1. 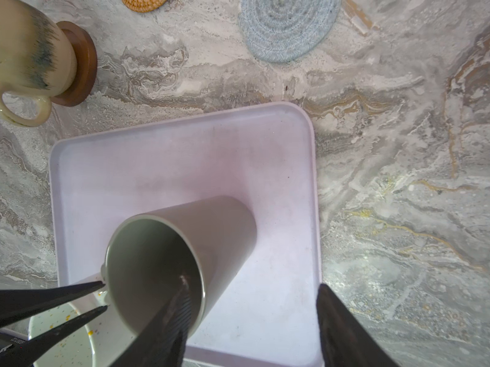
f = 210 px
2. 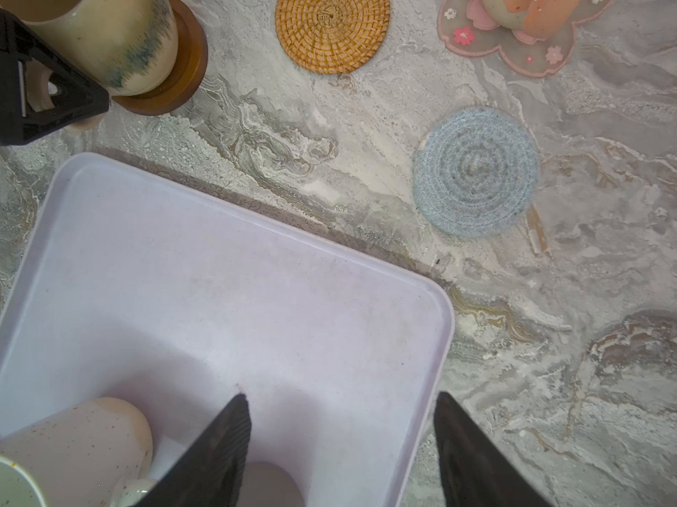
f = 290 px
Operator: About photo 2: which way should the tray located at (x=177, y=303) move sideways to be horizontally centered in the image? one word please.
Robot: right
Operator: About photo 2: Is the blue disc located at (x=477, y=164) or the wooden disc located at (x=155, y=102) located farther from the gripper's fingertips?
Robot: the wooden disc
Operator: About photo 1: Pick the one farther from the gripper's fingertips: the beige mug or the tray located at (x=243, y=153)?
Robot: the beige mug
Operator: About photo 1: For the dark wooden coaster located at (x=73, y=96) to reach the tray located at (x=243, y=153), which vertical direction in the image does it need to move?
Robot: down
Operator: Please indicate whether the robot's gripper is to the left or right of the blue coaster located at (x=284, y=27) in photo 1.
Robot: left
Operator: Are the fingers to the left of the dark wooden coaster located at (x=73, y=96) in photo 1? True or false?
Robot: false
